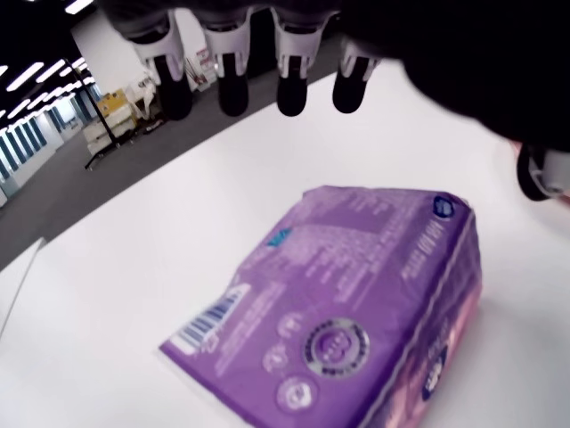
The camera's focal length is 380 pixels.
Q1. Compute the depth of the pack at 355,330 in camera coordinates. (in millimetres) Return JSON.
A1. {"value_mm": 108}

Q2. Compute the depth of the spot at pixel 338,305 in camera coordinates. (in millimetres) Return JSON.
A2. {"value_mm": 116}

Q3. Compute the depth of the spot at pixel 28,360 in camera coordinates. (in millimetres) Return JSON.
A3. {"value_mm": 305}

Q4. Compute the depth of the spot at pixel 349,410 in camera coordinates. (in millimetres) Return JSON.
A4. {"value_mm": 90}

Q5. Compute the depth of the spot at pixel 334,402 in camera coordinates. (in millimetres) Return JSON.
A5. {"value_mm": 93}

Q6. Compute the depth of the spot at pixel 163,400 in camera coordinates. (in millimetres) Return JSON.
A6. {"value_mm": 205}

